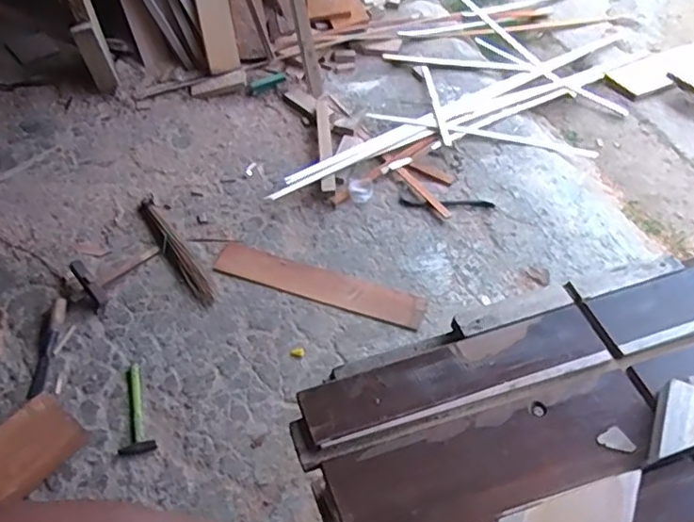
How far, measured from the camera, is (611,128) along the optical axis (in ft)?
7.452

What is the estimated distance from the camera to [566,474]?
0.582 meters

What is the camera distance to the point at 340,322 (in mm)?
1640

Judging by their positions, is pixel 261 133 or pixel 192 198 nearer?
pixel 192 198

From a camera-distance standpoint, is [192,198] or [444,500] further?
[192,198]

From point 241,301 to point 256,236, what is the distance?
25.1 cm

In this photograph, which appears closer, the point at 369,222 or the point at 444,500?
the point at 444,500

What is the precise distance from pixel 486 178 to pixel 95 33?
1389 mm

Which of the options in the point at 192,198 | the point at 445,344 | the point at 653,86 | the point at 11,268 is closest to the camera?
the point at 445,344

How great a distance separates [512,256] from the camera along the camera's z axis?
177.6cm

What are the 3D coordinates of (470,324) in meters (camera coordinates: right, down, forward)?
(0.140, 0.074, 0.691)

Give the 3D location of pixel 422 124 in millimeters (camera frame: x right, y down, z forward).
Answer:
(256, -468, 2107)

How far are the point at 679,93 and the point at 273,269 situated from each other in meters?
1.749

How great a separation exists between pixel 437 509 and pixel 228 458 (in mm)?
944

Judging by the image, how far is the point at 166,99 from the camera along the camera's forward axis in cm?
215.9

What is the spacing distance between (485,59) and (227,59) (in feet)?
3.325

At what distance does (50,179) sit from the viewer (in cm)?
193.5

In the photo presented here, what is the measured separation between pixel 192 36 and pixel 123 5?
0.259 m

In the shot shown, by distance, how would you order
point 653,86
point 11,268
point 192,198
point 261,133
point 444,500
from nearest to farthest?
point 444,500, point 11,268, point 192,198, point 261,133, point 653,86

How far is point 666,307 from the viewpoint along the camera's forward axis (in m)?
0.708

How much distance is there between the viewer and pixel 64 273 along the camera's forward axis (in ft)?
5.513

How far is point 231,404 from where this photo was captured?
1.476 m

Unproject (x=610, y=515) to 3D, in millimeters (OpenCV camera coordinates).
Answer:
(229, 223, 527)
